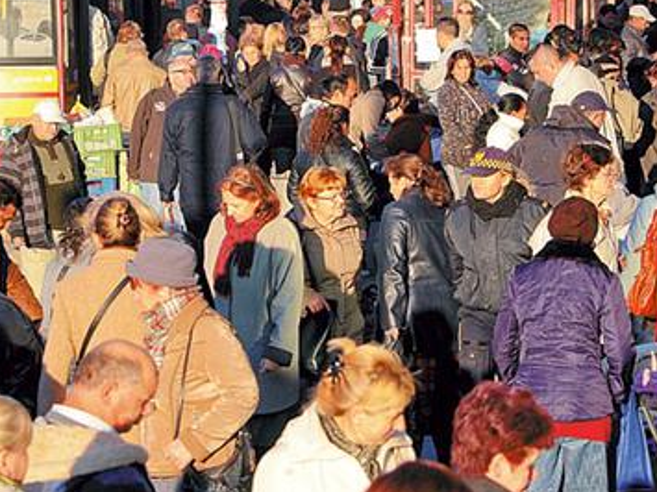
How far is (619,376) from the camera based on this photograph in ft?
29.2

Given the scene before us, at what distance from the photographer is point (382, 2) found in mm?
28276

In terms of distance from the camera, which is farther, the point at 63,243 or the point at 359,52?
the point at 359,52

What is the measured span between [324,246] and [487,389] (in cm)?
407

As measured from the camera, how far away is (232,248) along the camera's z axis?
1021 centimetres

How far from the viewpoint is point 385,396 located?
6.74 meters

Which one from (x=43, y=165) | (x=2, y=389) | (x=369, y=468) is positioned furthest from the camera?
(x=43, y=165)

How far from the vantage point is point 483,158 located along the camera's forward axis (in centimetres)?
1059

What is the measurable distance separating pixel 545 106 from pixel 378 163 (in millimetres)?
1313

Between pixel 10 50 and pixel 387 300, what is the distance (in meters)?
10.9

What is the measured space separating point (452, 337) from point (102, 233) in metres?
2.49

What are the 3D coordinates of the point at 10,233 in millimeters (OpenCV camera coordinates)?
(-1820, -69, 13669)

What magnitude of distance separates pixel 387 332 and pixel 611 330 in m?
2.29

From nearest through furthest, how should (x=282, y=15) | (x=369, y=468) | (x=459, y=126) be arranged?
(x=369, y=468) < (x=459, y=126) < (x=282, y=15)

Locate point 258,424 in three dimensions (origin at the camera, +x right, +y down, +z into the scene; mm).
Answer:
(-290, 736, 9868)

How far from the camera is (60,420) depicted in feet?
22.3

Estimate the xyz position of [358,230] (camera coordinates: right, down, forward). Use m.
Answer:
(0.14, -0.07, 11.32)

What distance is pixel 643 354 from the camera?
952 centimetres

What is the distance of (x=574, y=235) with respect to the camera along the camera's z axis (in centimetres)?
889

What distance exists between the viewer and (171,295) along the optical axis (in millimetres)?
8178

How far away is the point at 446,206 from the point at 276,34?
936cm

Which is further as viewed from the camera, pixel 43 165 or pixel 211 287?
pixel 43 165

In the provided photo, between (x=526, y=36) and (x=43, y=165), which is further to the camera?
(x=526, y=36)
